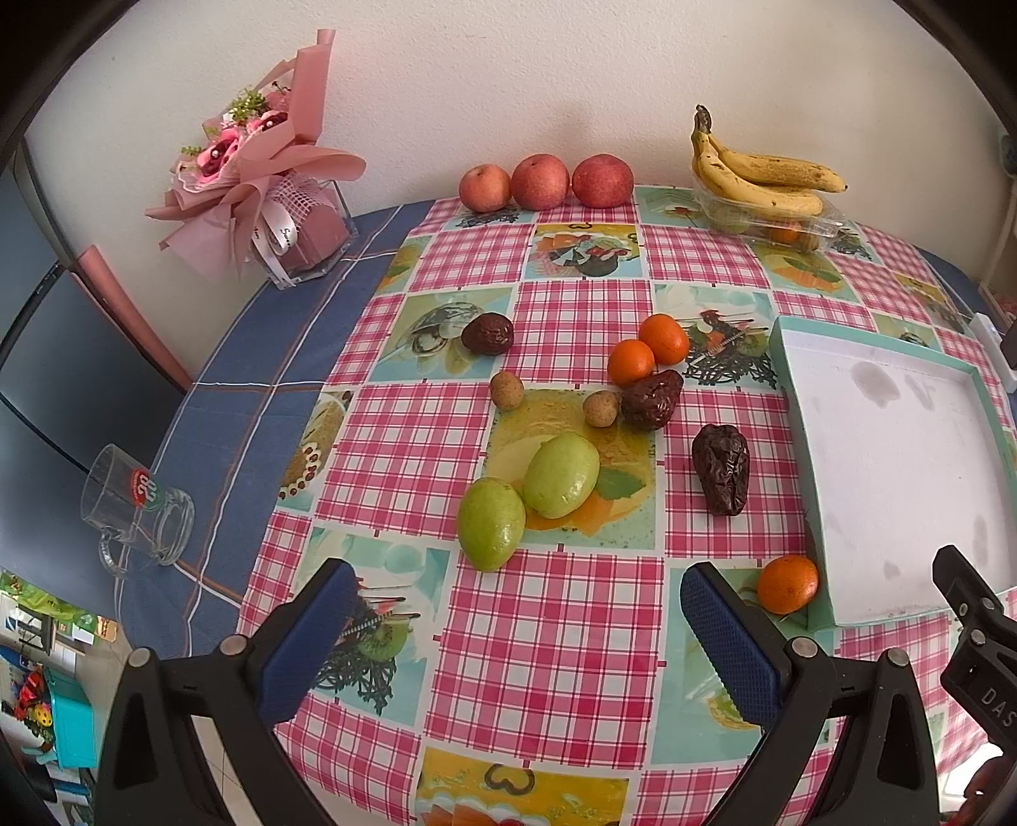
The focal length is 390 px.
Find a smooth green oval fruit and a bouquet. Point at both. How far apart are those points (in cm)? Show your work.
Smooth green oval fruit: at (563, 471), depth ≈ 21.4 cm
Bouquet: at (259, 185), depth ≈ 25.6 cm
Offset across the image ≈ 38.7 cm
Depth offset = 25.6 - 21.4 = 4.2 cm
Total distance = √(offset across the image² + depth offset²) = √(38.7² + 4.2²) = 38.9 cm
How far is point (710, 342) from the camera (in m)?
0.28
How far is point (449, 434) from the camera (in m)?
0.28
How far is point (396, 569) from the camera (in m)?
0.23
